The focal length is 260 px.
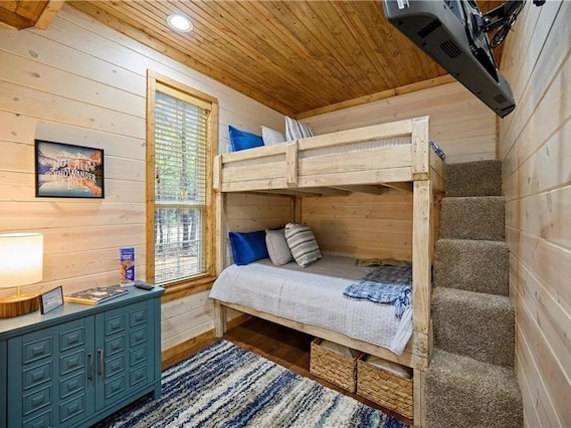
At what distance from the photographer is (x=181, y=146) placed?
2412 mm

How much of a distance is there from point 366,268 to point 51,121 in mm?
2595

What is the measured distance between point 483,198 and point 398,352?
1.29 metres

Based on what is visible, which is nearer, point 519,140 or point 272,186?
point 519,140

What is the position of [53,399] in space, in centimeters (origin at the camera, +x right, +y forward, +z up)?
(-114, 134, -92)

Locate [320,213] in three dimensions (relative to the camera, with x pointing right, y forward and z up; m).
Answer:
(0.46, 3.49, 0.01)

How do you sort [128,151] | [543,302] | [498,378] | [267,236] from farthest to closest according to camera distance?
[267,236] → [128,151] → [498,378] → [543,302]

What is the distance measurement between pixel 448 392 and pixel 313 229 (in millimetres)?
2307

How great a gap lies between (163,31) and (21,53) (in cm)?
90

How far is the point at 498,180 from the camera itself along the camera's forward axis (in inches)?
84.0

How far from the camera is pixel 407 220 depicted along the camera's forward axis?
2836 millimetres

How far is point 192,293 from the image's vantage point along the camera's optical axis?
2.42 metres

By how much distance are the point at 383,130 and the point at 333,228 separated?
187 centimetres

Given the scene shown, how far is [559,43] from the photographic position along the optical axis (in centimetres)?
81

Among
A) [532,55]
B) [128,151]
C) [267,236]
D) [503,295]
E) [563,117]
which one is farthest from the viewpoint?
[267,236]

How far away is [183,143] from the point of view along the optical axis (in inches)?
95.6

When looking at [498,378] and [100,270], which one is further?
[100,270]

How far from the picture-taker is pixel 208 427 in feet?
5.00

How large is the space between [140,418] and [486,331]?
82.6 inches

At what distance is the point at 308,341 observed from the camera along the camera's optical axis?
2.54 meters

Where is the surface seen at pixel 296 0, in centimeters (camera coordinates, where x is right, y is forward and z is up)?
(7, 170, 138)

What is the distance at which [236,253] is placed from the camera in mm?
2679

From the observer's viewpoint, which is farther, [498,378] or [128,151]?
[128,151]
